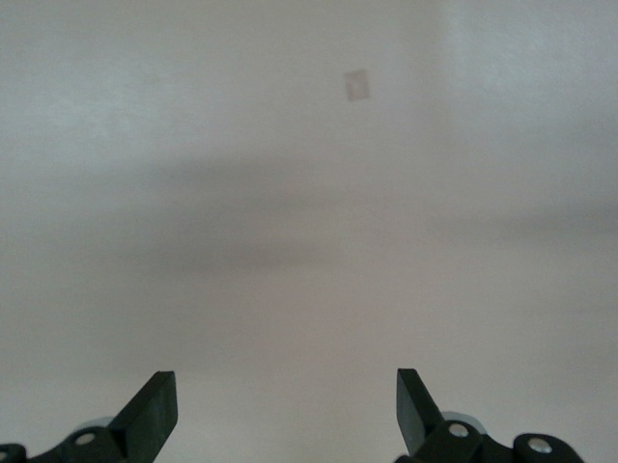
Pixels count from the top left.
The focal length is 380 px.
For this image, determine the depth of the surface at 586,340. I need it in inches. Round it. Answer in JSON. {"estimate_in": 18}
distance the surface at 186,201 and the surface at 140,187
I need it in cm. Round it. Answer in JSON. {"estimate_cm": 6}
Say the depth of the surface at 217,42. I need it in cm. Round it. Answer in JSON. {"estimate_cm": 39}
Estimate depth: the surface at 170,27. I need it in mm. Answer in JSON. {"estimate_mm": 392}
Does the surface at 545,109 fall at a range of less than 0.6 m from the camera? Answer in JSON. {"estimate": true}
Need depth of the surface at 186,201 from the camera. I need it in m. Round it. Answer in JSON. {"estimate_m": 0.45}
